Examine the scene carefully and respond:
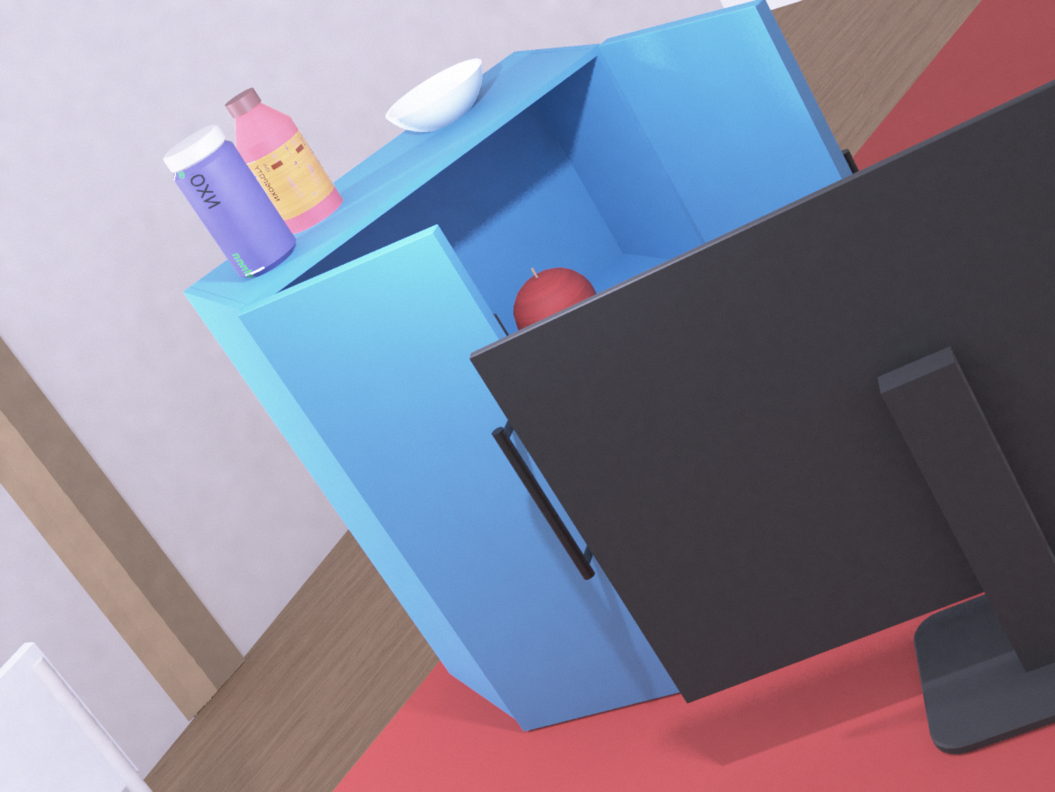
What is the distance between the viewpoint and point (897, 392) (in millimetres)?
1181

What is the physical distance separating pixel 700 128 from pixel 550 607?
17.64 inches

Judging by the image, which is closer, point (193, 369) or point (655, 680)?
point (655, 680)

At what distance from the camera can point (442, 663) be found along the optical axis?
5.722 ft

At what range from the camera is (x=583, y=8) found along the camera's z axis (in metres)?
5.795

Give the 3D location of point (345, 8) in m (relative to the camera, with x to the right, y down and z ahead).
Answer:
(-0.535, -1.136, 4.936)

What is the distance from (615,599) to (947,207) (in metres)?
0.493

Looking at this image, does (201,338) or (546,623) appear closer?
(546,623)

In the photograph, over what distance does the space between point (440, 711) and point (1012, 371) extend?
2.438ft

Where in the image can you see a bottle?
(282, 162)

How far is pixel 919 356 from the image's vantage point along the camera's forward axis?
47.07 inches

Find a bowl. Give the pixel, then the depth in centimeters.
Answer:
[445, 105], 154.2 centimeters

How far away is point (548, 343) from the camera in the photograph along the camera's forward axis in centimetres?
121.9

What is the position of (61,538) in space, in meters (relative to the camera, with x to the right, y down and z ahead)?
(-1.098, 0.335, 3.970)

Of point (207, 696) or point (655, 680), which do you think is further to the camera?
point (207, 696)

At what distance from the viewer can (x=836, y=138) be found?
5.191 metres

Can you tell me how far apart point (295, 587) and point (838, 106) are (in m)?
2.364

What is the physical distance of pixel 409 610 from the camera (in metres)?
1.699

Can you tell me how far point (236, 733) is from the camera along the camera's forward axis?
399.5 cm
